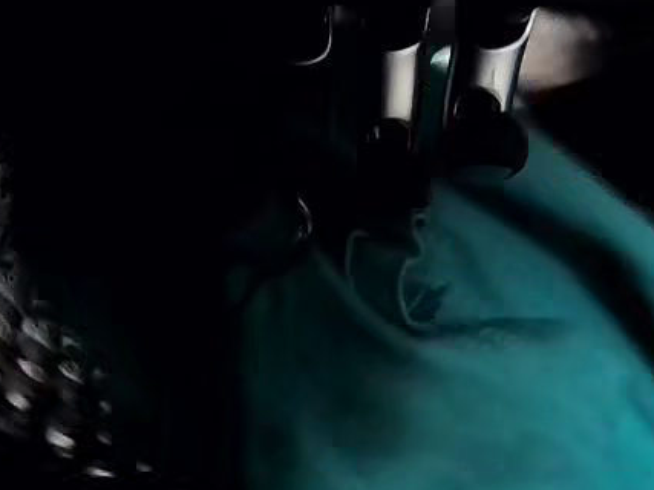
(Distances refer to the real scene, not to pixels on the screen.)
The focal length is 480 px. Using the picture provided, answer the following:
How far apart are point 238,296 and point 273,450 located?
31mm

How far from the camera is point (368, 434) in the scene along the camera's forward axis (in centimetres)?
8.6

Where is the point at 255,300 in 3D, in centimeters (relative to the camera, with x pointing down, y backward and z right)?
(1.1, -9.6, -1.4)

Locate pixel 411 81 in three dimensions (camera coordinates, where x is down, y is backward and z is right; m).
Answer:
(-0.032, -0.098, 0.017)

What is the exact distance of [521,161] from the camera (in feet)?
0.34

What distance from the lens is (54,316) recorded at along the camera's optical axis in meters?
0.14

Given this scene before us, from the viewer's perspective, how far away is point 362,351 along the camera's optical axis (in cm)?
8.9

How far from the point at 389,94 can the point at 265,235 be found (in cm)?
3.7

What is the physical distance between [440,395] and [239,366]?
0.04 meters

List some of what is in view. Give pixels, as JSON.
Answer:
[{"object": "teal laundry", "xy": [512, 420]}]

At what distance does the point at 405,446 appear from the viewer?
0.09m

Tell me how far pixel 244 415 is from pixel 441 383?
38 mm

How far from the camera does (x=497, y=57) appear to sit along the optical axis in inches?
3.78

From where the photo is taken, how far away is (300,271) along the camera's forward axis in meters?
0.10

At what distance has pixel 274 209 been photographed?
100 millimetres
